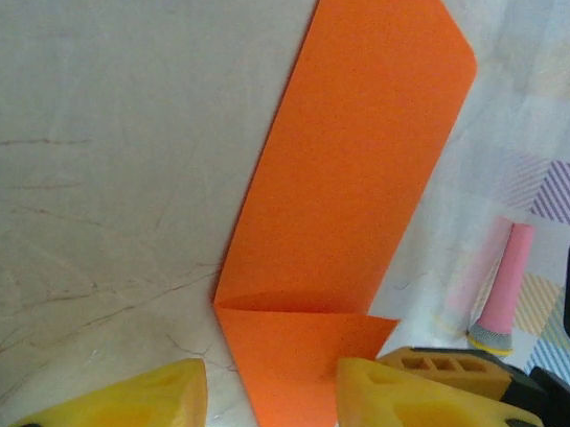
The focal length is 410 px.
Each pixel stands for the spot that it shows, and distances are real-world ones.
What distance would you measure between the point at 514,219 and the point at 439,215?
12.26 inches

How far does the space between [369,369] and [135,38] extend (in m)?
0.07

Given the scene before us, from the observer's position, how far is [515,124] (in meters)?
0.29

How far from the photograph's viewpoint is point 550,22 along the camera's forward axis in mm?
269

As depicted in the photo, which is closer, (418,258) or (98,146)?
(98,146)

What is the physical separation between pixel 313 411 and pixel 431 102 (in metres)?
0.13

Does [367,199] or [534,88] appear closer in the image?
[367,199]

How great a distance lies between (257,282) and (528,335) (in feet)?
2.19

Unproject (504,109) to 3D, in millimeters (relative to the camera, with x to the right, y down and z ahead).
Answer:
(134, -64, 256)

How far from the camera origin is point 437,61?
148mm

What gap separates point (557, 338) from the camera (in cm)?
61.0

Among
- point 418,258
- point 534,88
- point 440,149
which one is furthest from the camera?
point 534,88

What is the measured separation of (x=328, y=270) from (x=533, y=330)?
2.060 ft

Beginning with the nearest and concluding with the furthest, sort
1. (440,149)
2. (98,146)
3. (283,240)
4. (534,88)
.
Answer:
(98,146), (283,240), (440,149), (534,88)

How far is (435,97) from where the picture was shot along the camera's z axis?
15.9 cm

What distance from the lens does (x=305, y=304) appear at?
0.440 ft

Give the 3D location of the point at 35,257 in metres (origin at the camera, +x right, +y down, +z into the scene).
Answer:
(-0.037, 0.007, 0.059)

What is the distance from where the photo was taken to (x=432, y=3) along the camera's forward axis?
130 mm

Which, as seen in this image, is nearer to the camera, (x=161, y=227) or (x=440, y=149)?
(x=161, y=227)

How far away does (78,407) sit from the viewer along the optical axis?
0.07m

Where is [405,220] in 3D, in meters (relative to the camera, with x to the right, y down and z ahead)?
(0.052, 0.003, 0.182)

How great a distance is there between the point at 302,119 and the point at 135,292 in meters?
0.06

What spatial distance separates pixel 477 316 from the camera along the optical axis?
1.784 feet
